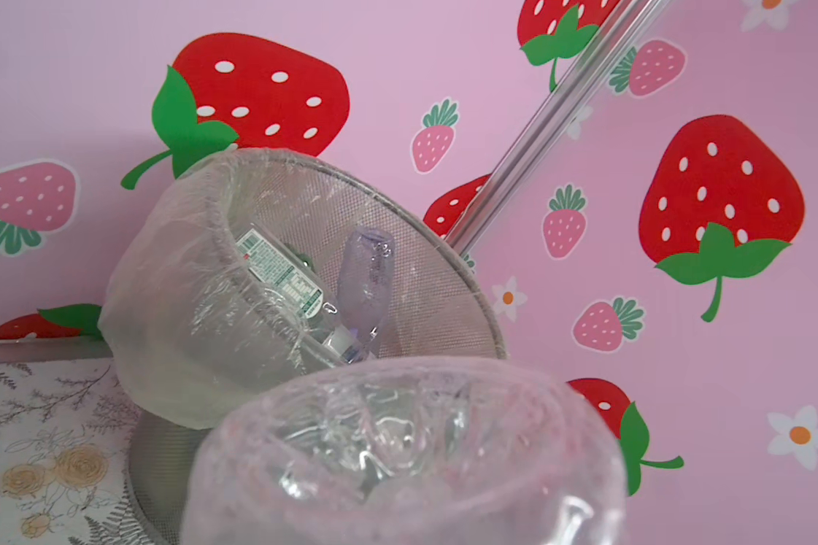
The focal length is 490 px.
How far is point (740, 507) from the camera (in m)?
0.579
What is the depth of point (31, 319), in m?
0.468
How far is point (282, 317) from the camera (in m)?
0.272
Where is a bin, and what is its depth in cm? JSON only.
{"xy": [199, 317], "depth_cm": 26.7}
